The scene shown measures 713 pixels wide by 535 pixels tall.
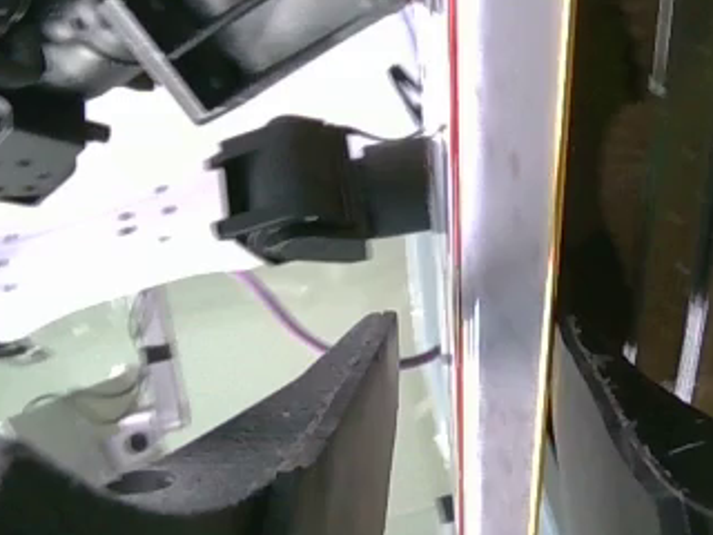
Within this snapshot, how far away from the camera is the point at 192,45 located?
0.924 feet

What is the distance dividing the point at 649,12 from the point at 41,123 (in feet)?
1.113

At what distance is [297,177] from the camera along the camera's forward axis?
53.1 cm

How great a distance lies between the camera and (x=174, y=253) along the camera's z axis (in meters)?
0.550

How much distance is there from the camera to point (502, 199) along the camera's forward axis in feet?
0.382

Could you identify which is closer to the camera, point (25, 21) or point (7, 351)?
point (25, 21)

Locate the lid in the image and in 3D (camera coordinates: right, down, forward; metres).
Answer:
(502,96), at (0.018, -0.021, 0.107)

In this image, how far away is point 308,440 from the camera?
89mm

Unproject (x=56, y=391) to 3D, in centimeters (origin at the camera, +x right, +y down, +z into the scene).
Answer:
(-30.3, 12.4, 95.5)

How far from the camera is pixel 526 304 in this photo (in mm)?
127

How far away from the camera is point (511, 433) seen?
0.474 ft

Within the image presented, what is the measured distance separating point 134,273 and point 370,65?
39.7 cm

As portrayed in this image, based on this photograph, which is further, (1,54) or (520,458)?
(1,54)

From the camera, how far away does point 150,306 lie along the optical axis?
97.7 cm

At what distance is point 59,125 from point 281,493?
0.367 m

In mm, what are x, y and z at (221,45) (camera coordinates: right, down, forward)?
(-43, -72, 287)

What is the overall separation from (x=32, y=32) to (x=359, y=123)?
1.852ft

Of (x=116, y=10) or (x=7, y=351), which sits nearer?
(x=116, y=10)
